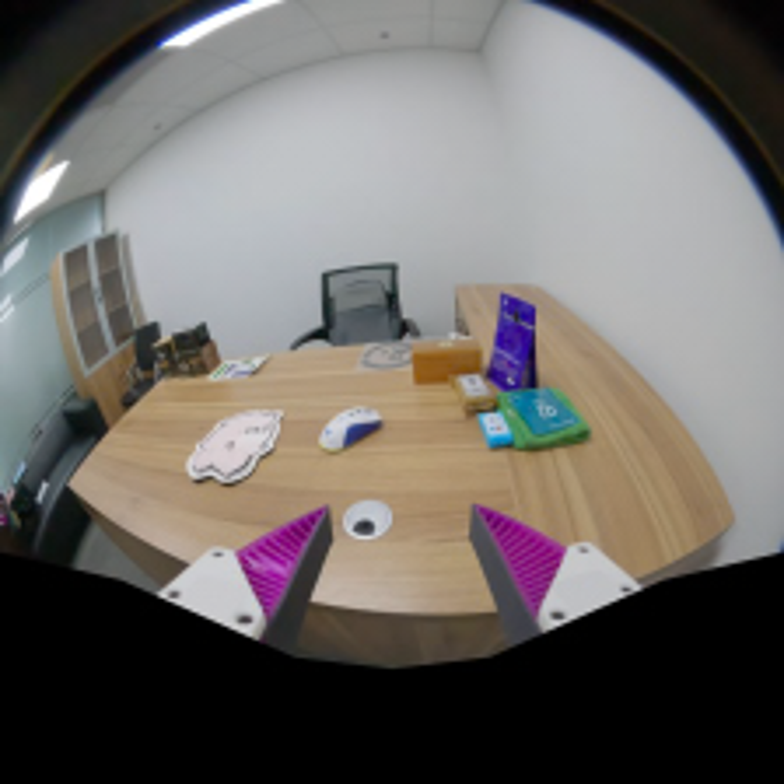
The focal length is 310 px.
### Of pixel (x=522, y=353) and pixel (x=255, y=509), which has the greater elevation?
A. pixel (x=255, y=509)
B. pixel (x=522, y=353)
B

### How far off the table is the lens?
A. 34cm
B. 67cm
A

